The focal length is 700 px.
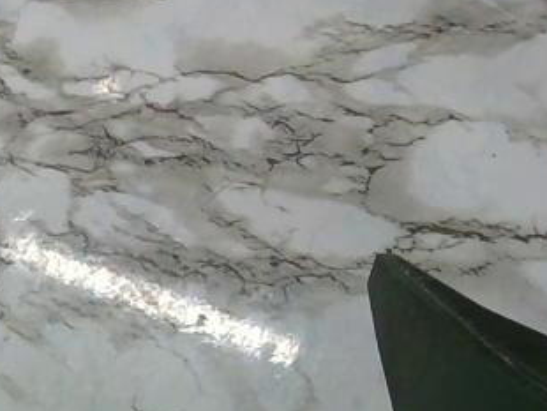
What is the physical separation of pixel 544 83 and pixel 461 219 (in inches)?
2.72

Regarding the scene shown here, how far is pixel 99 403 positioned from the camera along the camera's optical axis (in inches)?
10.60

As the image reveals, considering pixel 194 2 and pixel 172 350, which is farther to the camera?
pixel 194 2

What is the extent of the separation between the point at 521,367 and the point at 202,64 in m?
0.253

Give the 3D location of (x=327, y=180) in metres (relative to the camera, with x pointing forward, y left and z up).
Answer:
(0.290, -0.022, 0.010)

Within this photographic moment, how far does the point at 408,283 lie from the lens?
0.125 m

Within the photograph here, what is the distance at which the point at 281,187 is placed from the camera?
292mm

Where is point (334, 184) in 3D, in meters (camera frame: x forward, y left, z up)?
(0.289, -0.024, 0.009)

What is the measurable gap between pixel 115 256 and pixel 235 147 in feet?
0.228

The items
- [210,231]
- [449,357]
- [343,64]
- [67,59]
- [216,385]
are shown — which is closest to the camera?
[449,357]

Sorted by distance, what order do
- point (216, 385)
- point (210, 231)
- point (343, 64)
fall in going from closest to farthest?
point (216, 385)
point (210, 231)
point (343, 64)

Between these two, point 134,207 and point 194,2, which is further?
point 194,2

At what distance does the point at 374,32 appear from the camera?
1.023 feet

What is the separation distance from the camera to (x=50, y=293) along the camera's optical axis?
11.33 inches

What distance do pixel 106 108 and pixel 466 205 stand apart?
164mm

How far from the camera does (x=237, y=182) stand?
0.295 m

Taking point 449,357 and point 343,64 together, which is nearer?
point 449,357

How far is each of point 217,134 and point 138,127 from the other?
0.124 feet

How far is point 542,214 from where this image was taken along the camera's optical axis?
27.4 centimetres

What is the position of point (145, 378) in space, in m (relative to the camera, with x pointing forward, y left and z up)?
(0.270, 0.050, -0.068)

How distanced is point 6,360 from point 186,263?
0.085 m

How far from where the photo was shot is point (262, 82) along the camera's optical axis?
1.019 feet

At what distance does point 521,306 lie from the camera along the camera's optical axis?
0.263 m
